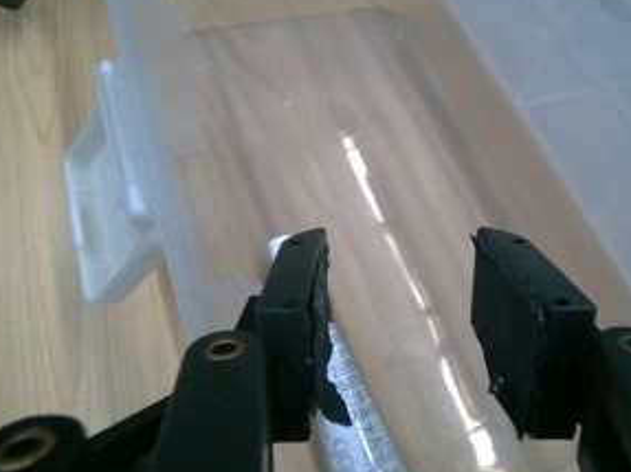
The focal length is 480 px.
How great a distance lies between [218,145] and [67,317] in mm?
114

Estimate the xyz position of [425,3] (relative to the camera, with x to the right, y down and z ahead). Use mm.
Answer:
(80, -169, 338)

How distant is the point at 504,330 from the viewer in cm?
8.2

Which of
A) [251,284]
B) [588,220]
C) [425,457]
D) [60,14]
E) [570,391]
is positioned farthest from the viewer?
[60,14]

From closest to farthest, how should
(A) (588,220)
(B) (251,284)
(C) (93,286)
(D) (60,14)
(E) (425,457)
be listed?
1. (C) (93,286)
2. (E) (425,457)
3. (B) (251,284)
4. (A) (588,220)
5. (D) (60,14)

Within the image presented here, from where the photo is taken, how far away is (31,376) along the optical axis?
0.213m

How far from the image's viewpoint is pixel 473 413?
21.3cm

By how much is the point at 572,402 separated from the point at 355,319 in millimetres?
161

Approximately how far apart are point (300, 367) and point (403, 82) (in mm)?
263

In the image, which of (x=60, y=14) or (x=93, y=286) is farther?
(x=60, y=14)

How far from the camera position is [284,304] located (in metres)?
0.076

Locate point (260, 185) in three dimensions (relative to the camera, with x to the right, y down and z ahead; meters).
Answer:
(-0.029, -0.027, 0.262)

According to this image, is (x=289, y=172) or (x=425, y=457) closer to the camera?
(x=425, y=457)

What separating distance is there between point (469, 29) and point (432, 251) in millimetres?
181

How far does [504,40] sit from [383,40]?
88 millimetres

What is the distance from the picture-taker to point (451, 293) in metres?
0.239

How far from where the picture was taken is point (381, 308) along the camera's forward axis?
0.766 feet

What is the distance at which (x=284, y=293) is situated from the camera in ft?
0.259

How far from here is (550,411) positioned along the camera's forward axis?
0.072 meters

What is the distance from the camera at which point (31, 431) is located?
0.060 meters

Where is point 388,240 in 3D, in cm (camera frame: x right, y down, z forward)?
(3.9, 0.2, 25.0)

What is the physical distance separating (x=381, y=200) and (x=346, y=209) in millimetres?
21

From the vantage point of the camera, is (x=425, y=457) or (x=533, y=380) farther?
(x=425, y=457)
